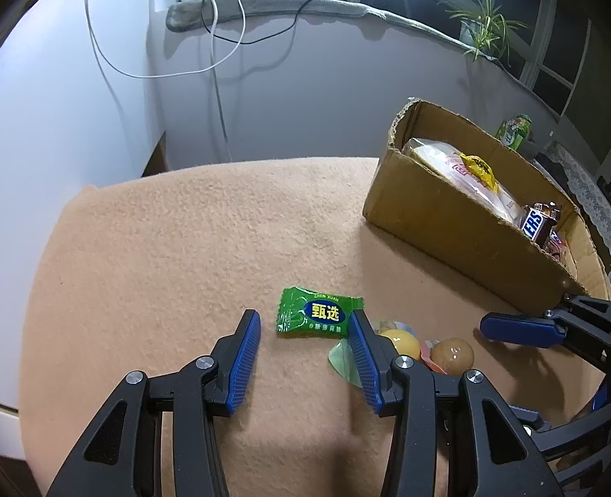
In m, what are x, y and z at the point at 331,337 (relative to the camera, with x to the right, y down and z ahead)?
(0.014, 0.046, 0.121)

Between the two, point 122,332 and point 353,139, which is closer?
point 122,332

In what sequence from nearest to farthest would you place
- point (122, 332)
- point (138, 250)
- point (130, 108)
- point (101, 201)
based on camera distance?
point (122, 332), point (138, 250), point (101, 201), point (130, 108)

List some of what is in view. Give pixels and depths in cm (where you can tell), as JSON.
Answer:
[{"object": "plant", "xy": [484, 28]}, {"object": "green can", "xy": [514, 131]}, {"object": "green candy packet", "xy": [320, 315], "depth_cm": 11.9}]

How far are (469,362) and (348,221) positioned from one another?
0.398ft

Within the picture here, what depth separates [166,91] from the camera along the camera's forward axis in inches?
16.43

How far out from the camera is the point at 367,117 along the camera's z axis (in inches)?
22.99

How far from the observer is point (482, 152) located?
0.210 metres

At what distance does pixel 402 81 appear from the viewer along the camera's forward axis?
50.0cm

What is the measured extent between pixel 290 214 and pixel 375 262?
65 mm

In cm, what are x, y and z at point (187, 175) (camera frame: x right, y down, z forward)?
(-9.9, -6.1, 18.3)

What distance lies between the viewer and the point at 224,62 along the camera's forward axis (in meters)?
0.403

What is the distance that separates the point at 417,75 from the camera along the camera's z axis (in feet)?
1.592

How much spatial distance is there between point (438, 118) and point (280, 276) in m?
0.240

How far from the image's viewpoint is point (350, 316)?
0.372ft

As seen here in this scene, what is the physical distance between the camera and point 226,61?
404 millimetres

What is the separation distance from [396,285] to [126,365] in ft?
0.541

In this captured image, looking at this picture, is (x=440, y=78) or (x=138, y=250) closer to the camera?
(x=138, y=250)
